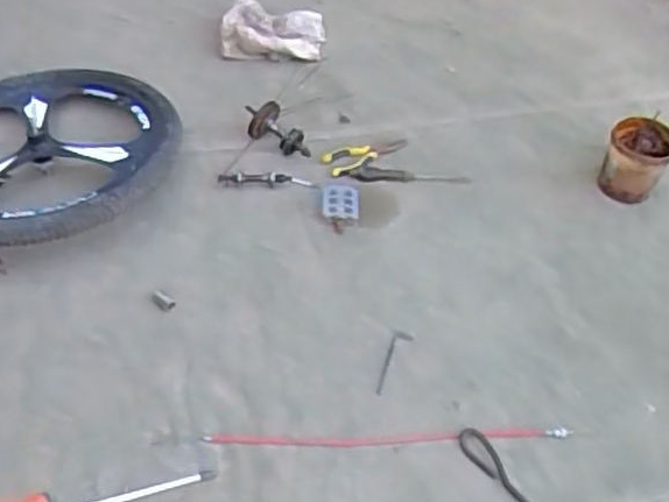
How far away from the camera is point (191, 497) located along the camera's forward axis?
1097 mm

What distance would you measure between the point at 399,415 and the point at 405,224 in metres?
0.38

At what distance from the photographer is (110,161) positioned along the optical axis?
146.1 centimetres

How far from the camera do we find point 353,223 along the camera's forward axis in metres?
1.44

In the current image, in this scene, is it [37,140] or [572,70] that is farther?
[572,70]

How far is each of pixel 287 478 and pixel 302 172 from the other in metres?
0.62

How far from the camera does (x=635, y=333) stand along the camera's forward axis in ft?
4.33

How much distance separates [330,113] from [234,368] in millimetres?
597

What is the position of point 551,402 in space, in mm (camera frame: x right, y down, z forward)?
(336, 234, 1222)

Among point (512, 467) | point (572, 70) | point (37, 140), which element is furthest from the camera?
point (572, 70)

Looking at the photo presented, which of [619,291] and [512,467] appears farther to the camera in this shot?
[619,291]

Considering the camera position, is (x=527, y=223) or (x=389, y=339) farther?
(x=527, y=223)

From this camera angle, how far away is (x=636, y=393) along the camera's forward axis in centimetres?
125.2

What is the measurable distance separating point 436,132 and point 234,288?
1.782ft

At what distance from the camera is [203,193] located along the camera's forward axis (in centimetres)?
148.1

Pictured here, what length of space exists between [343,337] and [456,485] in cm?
29.9

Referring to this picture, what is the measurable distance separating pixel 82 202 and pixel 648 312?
98.0cm

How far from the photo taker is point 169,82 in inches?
66.69

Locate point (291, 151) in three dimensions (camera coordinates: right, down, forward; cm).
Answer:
(-8.4, -19.4, 152.4)

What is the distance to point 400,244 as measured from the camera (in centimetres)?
141.1

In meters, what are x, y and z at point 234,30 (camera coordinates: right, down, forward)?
(-0.215, -0.475, 1.667)

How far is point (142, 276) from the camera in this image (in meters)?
1.36

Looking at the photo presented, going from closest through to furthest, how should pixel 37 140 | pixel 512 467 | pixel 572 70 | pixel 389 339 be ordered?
pixel 512 467 < pixel 389 339 < pixel 37 140 < pixel 572 70
